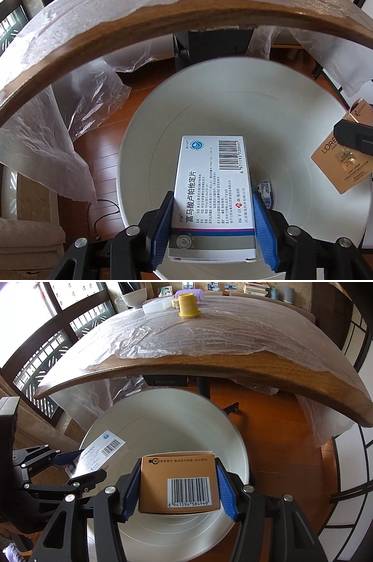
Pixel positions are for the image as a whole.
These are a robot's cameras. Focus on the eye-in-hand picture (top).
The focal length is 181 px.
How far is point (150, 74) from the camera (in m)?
1.109
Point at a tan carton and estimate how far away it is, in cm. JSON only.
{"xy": [345, 162], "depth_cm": 11.0}
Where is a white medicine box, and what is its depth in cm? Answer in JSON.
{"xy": [214, 195], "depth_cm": 10.6}
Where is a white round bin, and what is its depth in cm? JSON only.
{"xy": [317, 126], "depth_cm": 21.1}
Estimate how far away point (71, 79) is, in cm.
46.8
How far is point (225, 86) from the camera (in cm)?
21.2
